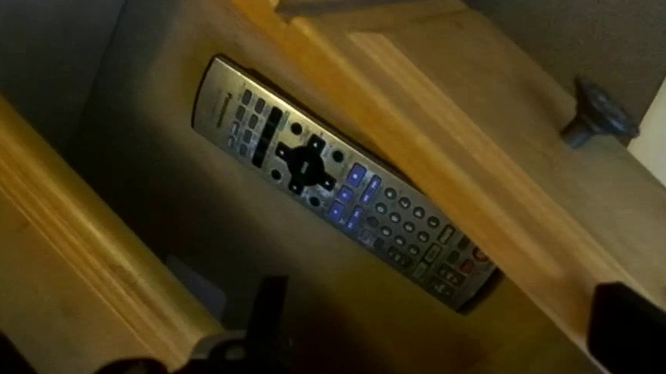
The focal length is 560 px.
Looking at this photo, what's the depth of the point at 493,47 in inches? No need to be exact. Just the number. 10
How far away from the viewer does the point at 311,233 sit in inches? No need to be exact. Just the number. 14
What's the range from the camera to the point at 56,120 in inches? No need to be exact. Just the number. 16
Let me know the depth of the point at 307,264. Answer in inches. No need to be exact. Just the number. 14
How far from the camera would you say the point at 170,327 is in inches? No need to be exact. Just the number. 8
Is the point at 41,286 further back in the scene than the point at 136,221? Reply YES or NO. NO
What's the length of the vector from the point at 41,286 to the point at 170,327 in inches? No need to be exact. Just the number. 3
